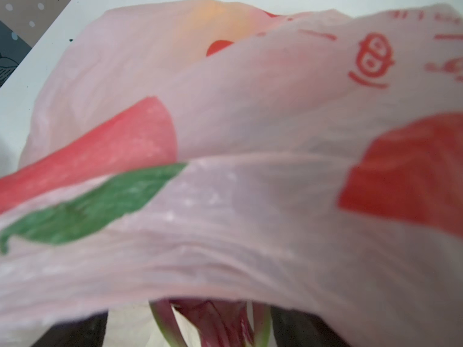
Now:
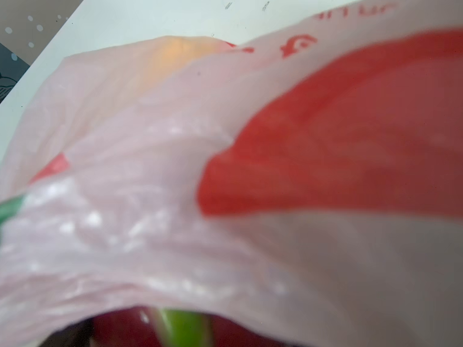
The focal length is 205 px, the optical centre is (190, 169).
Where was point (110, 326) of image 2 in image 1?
on the gripper
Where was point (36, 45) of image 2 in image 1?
[37, 25]
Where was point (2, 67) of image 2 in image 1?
[2, 47]
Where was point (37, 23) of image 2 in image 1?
[38, 1]
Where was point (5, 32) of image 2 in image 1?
[6, 9]
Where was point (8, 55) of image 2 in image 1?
[8, 33]
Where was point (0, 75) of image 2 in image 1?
[0, 55]
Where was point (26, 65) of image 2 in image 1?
[28, 46]
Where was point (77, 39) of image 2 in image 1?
[84, 19]
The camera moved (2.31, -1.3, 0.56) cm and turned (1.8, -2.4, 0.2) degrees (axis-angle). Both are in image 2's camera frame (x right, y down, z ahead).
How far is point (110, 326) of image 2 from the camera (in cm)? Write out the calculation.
Match in image 1: it moves with the camera, so can't triangulate
Depth by eye: about 6.8 cm
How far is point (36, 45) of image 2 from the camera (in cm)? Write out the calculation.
Match in image 1: (37, 25)
Lens distortion: small, but non-square pixels can throw off triangulation
Depth by eye: about 34.1 cm
